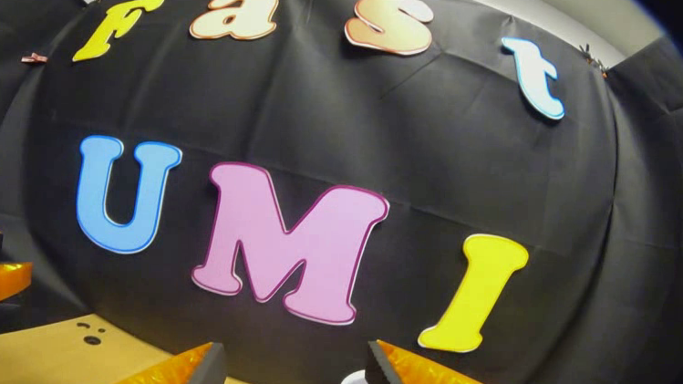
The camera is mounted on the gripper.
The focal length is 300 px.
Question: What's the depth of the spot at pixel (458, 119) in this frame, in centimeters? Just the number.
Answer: 59.0

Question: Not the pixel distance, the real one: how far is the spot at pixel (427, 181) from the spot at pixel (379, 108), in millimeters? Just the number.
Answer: 197

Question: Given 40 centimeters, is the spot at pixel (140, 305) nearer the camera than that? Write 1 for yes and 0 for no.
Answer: 0

